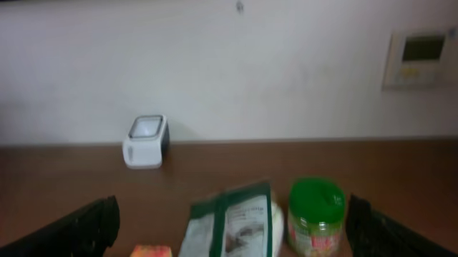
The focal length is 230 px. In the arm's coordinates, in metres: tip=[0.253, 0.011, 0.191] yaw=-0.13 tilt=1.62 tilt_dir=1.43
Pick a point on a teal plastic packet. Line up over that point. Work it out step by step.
Teal plastic packet: at (230, 225)
Going straight down, the gripper lands: below the image
Gap right in the image ≈ -0.009 m
Gap up in the image ≈ 0.158 m
Image right, in the arm's axes = (cos(yaw), sin(yaw)) = (cos(-0.13), sin(-0.13)) = (0.992, -0.130)
Image up, in the arm's axes = (-sin(yaw), cos(yaw)) = (0.130, 0.992)
Move = gap right × image right + gap up × image up = -0.009 × (0.992, -0.130) + 0.158 × (0.130, 0.992) = (0.012, 0.158) m
Target = tip + move = (0.253, 0.011) + (0.012, 0.158) = (0.265, 0.169) m
Length of the move = √(0.012² + 0.158²) = 0.158 m
Lined up before the move (within 0.02 m)? 0.158 ≥ 0.02, so no
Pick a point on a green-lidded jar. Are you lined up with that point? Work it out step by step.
Green-lidded jar: at (317, 196)
Going straight down, the gripper lands: below the image
Gap right in the image ≈ 0.101 m
Gap up in the image ≈ 0.158 m
Image right, in the arm's axes = (cos(yaw), sin(yaw)) = (cos(-0.13), sin(-0.13)) = (0.992, -0.130)
Image up, in the arm's axes = (-sin(yaw), cos(yaw)) = (0.130, 0.992)
Move = gap right × image right + gap up × image up = 0.101 × (0.992, -0.130) + 0.158 × (0.130, 0.992) = (0.121, 0.144) m
Target = tip + move = (0.253, 0.011) + (0.121, 0.144) = (0.374, 0.155) m
Length of the move = √(0.121² + 0.144²) = 0.188 m
Lined up (within 0.02 m)? 0.188 ≥ 0.02, so no
